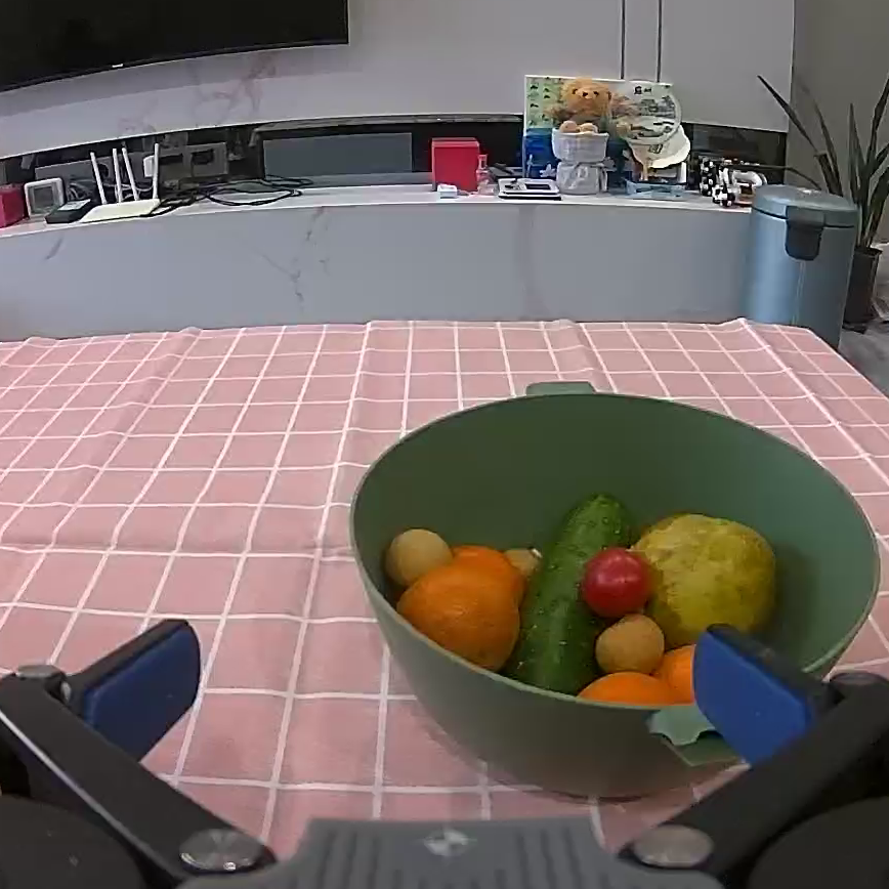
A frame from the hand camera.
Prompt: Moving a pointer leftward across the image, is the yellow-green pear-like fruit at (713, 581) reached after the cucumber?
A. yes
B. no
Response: B

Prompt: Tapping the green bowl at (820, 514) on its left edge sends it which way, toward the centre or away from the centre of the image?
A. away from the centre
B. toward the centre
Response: A

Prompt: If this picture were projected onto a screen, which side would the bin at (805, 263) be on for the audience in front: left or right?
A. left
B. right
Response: B

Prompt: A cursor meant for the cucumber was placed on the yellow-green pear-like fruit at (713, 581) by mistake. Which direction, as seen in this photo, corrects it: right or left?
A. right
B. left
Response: B

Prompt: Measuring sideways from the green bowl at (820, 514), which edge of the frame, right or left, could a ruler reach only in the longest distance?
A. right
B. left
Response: B

